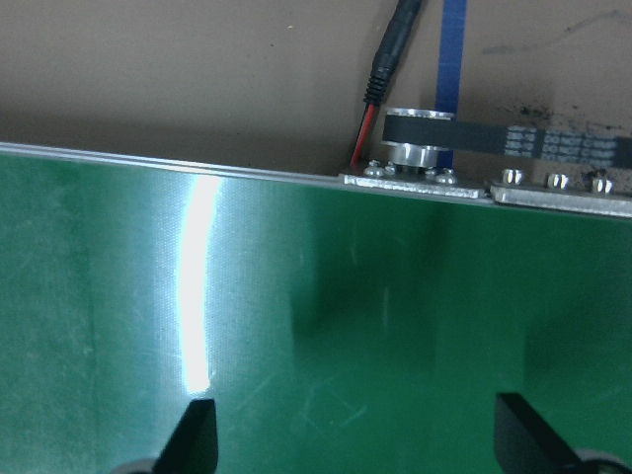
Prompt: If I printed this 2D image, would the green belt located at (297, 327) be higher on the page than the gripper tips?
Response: Yes.

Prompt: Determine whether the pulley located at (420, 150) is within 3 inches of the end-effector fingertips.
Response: No

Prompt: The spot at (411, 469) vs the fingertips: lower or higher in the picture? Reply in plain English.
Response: The spot at (411, 469) is lower in the picture.

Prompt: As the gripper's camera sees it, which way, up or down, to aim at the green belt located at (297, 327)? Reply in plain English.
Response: Up, in the image.

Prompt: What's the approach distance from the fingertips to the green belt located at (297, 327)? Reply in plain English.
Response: About 0.5 inches.

